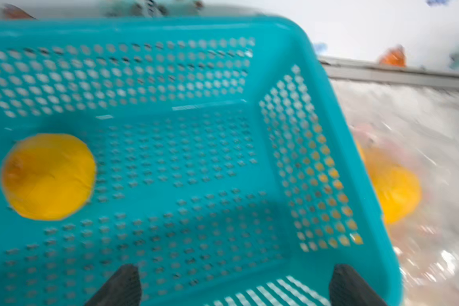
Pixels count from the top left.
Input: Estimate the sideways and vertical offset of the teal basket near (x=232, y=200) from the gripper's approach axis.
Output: You'd move 0.004 m right and 0.117 m down.
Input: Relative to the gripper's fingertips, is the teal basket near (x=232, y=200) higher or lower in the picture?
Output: The teal basket near (x=232, y=200) is higher in the picture.
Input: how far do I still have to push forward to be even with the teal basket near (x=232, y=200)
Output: Looks like 0.168 m.
